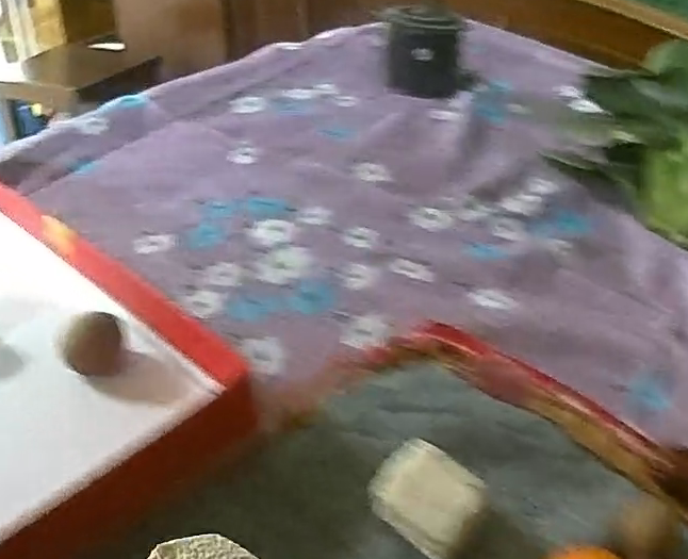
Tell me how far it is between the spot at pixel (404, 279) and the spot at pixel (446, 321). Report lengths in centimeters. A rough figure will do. 3 cm
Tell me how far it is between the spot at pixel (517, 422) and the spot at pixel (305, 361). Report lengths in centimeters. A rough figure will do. 9 cm
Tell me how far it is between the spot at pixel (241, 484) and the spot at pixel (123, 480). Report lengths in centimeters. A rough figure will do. 4 cm
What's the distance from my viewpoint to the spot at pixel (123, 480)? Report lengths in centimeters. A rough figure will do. 18 cm
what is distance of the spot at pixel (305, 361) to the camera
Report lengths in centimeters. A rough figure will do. 26 cm
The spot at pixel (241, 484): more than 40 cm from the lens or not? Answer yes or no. no
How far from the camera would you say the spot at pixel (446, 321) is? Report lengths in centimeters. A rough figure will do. 28 cm
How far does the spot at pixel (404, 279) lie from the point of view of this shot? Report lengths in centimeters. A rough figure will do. 30 cm
